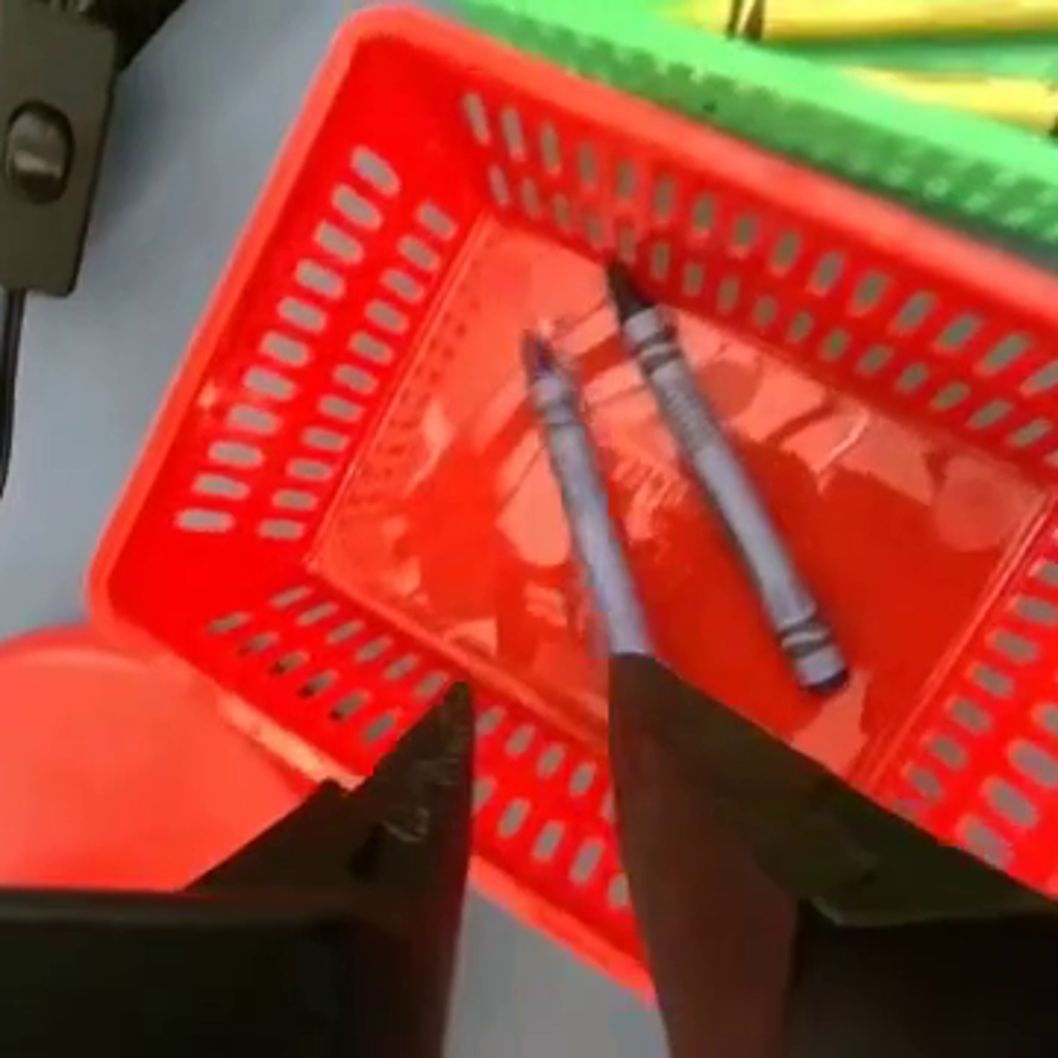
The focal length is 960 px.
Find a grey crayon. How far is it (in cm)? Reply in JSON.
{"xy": [645, 321], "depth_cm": 18.4}
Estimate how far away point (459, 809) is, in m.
0.070
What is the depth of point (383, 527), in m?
0.208
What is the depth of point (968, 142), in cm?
12.5
